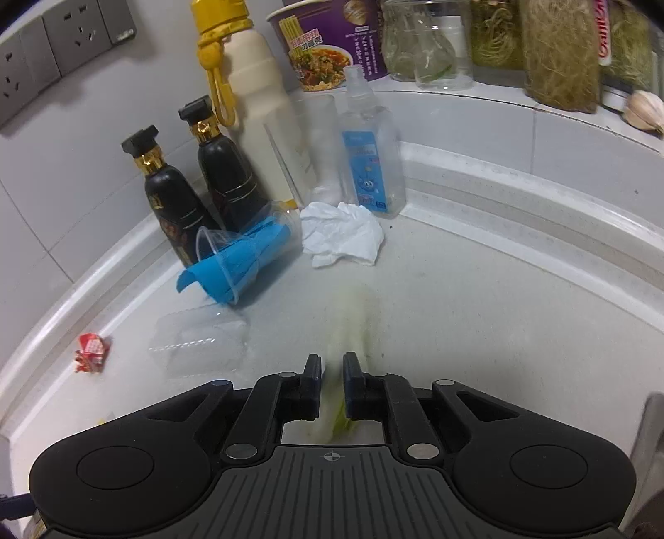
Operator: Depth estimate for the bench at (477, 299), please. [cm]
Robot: approx. 19.4 centimetres
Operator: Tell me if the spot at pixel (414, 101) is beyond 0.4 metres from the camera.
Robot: no
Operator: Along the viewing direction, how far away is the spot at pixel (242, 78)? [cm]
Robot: approx. 21.7 centimetres
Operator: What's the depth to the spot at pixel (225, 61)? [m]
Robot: approx. 0.201 metres
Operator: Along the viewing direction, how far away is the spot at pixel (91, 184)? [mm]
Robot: approx. 223 millimetres
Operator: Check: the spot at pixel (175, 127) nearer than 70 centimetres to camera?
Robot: yes
